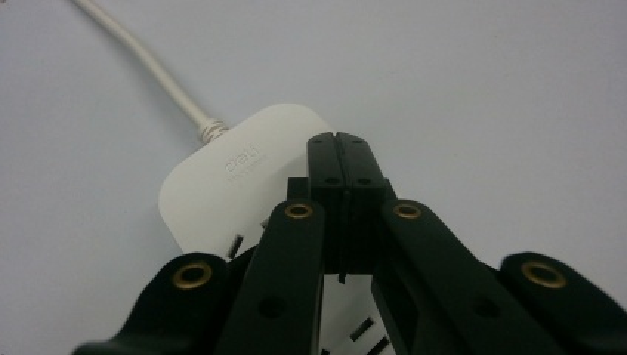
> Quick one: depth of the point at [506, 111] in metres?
0.163 metres.
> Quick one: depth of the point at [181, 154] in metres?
0.154 metres.
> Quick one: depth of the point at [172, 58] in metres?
0.185 metres.
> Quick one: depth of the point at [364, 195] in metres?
0.083 metres.
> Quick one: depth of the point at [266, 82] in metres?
0.175 metres.
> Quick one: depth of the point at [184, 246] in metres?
0.102 metres.
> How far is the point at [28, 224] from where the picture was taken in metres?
0.142 metres.
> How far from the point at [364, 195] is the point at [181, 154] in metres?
0.106 metres.
